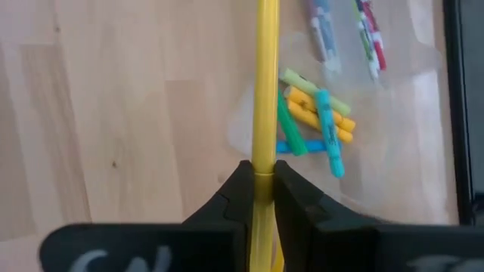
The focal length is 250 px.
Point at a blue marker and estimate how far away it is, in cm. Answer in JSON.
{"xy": [321, 94], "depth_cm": 33.5}
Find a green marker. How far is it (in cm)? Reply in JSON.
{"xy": [286, 121], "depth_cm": 31.9}
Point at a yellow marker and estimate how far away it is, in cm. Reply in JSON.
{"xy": [306, 116], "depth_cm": 34.1}
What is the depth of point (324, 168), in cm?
37.9
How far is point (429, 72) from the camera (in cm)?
48.2
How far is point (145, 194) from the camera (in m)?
0.291
